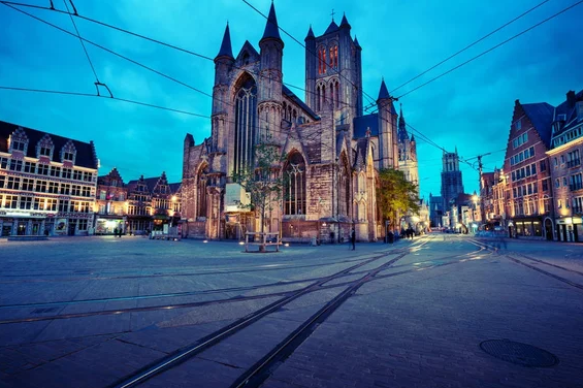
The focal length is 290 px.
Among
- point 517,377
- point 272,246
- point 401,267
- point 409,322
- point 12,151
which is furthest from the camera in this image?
point 12,151

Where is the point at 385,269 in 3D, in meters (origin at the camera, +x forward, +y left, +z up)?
(9.67, -3.16, -2.55)

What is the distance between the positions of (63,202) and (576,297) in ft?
183

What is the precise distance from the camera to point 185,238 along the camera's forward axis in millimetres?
35186

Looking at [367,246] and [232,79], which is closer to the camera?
[367,246]

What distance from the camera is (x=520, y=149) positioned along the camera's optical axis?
3974 centimetres

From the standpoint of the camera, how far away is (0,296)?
5457 millimetres

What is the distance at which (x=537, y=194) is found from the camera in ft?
121

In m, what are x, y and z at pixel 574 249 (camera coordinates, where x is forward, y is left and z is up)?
(19.84, -19.42, -3.80)

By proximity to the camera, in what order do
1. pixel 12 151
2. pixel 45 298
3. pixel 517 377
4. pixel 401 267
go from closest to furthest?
pixel 517 377 < pixel 45 298 < pixel 401 267 < pixel 12 151

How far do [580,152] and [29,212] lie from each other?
2644 inches

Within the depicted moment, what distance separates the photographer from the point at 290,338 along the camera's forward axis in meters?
3.47

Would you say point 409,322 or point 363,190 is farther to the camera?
point 363,190

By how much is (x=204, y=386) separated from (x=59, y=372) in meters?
1.43

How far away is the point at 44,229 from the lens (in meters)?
41.5

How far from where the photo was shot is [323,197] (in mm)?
27092

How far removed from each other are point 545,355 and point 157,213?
64.6 meters

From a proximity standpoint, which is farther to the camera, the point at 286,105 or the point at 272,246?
the point at 286,105

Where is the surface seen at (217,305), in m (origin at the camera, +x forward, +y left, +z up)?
(5.00, 1.30, -1.95)

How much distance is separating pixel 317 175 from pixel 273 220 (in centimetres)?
606

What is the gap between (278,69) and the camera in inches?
1283

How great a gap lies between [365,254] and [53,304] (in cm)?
1367

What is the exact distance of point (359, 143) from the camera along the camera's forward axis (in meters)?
34.0
